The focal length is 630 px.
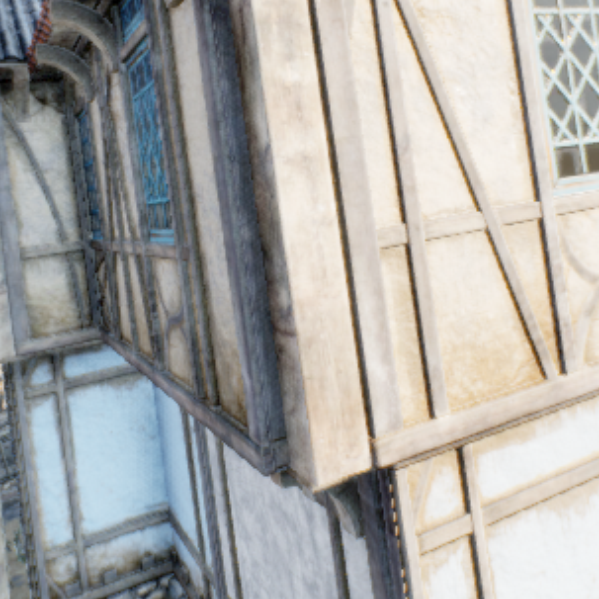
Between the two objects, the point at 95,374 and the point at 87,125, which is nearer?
the point at 87,125

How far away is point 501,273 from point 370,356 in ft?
3.02

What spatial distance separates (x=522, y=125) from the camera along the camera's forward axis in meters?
3.45

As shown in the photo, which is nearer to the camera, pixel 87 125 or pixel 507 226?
pixel 507 226

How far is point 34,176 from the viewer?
6451 millimetres

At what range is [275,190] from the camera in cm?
280

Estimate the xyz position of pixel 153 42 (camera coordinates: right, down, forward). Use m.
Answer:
(-0.90, -1.57, 3.60)

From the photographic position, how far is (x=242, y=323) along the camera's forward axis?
3.11 metres

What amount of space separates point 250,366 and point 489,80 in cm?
196

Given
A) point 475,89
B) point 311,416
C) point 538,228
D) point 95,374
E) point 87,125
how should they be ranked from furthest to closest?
point 95,374 → point 87,125 → point 538,228 → point 475,89 → point 311,416

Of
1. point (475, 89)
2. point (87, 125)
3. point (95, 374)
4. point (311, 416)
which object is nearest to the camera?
point (311, 416)

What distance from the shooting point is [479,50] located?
327cm

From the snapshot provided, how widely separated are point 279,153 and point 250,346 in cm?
94

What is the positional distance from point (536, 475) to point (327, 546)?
133 cm

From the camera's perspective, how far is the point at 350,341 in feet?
10.00

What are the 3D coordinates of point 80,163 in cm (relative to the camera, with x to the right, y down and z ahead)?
(-240, -149, 659)

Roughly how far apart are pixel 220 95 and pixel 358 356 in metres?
1.39

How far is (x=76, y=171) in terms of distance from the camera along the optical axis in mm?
6605

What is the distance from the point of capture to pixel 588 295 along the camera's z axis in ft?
12.3

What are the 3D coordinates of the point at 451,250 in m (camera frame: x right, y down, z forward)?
(0.76, -0.27, 3.28)

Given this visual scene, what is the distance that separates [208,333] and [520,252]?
1.77 metres

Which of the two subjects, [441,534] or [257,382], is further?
[441,534]

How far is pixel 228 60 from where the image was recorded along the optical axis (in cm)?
288
